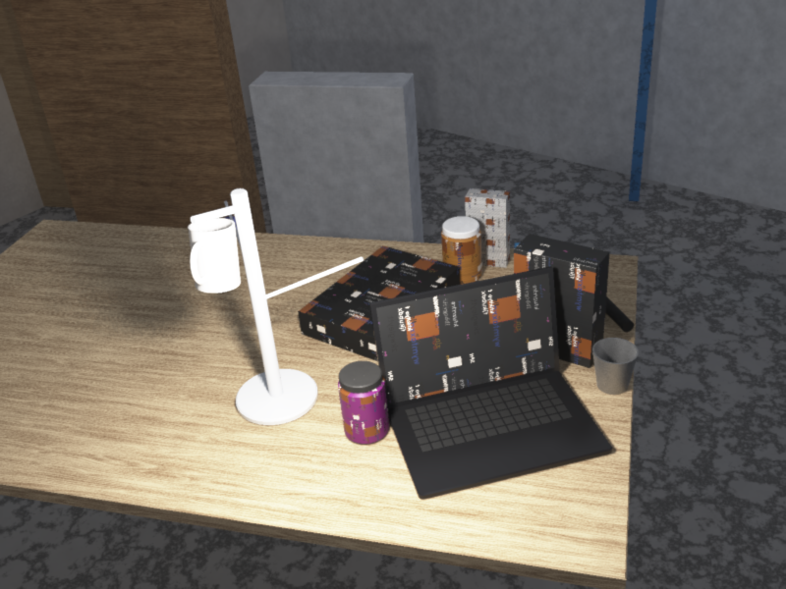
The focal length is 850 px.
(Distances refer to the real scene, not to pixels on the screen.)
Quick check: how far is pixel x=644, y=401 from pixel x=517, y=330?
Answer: approx. 1.48 metres
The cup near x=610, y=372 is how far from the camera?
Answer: approx. 1.47 metres
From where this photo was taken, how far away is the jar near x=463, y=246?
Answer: approx. 1.78 metres
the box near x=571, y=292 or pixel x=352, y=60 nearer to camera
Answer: the box near x=571, y=292
